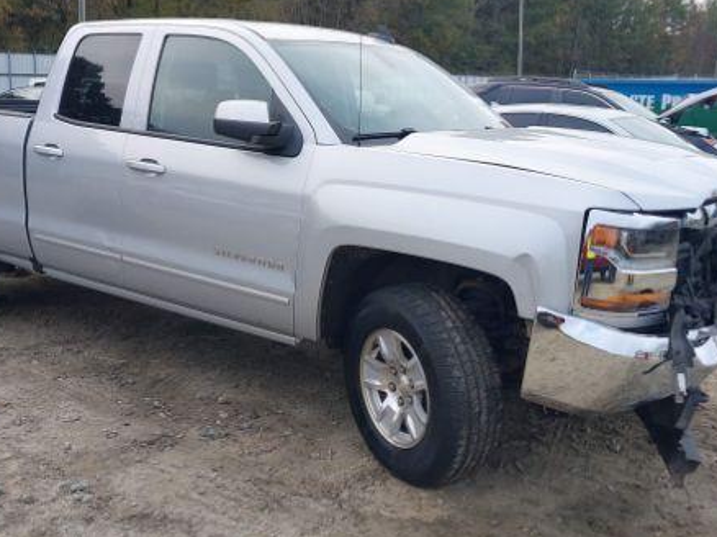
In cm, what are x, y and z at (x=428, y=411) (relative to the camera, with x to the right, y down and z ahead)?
(29, 59, 394)

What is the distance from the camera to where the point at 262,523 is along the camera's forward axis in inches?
151

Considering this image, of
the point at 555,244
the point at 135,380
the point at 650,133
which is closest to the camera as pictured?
the point at 555,244

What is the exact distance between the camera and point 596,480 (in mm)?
4351

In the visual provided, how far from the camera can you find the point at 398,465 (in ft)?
13.4

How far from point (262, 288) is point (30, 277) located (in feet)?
13.3

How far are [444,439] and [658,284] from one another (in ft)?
3.36

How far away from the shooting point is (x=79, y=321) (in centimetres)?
649

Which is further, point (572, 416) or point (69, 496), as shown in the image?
point (572, 416)

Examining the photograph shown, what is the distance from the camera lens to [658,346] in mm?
3558

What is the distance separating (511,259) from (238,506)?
1.54 meters

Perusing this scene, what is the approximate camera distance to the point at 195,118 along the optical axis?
4838 millimetres

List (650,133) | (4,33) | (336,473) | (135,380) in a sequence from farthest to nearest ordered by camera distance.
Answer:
1. (4,33)
2. (650,133)
3. (135,380)
4. (336,473)

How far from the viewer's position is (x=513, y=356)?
4.26 metres

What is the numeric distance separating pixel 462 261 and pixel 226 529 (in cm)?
142

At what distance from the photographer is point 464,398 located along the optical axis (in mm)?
3754

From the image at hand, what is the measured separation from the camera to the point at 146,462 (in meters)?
4.33

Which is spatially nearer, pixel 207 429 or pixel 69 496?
pixel 69 496

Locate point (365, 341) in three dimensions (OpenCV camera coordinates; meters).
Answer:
(0.03, 0.32, 4.18)

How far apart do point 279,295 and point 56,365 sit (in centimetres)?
191

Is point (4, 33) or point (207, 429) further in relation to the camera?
point (4, 33)

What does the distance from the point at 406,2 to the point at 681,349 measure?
67440 millimetres

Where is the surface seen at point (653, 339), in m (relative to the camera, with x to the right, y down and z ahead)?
(1.09, 0.26, 3.57)
